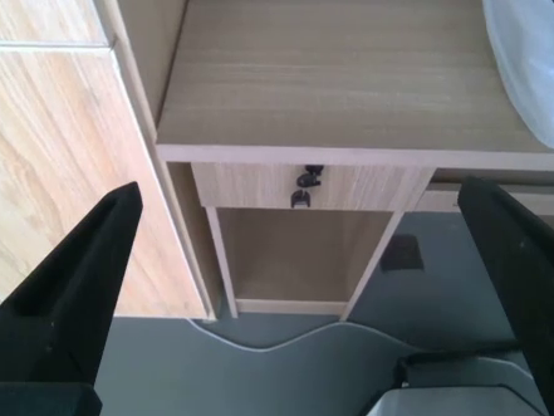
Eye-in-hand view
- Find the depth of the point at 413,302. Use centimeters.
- 112 centimeters
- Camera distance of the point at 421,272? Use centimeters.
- 117 centimeters
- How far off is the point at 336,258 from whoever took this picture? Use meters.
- 1.05 meters
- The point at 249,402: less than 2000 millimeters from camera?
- Yes
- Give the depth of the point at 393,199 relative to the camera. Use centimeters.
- 56 centimeters
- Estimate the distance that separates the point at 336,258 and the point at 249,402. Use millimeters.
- 399 millimeters
